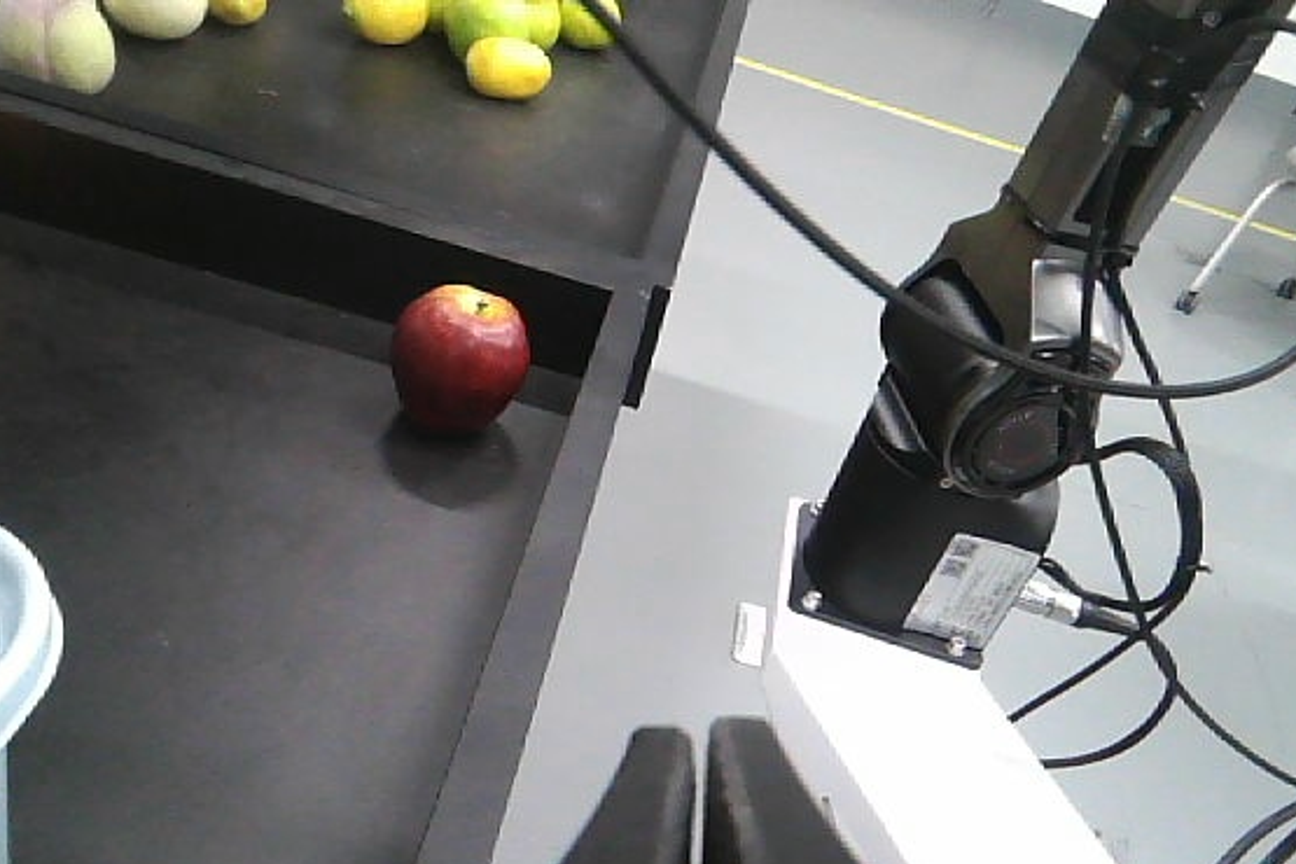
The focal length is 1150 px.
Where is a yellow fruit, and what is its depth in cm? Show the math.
Position in the image: (507, 68)
Edge pixels: (465, 68), (549, 68)
Apparent size = 549 − 465 = 84 px
True size ≈ 7.7 cm
Depth = focal length × true size ÷ apparent size = 1150 × 7.7 ÷ 84 = 105.4 cm
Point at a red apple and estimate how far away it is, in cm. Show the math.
Position in the image: (461, 351)
Edge pixels: (460, 286), (460, 433)
Apparent size = 433 − 286 = 147 px
True size ≈ 8.4 cm
Depth = focal length × true size ÷ apparent size = 1150 × 8.4 ÷ 147 = 65.7 cm
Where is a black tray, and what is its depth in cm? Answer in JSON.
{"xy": [311, 594], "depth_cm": 56.4}
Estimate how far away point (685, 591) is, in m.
1.69
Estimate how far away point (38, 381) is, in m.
0.64
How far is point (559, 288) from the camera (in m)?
0.72
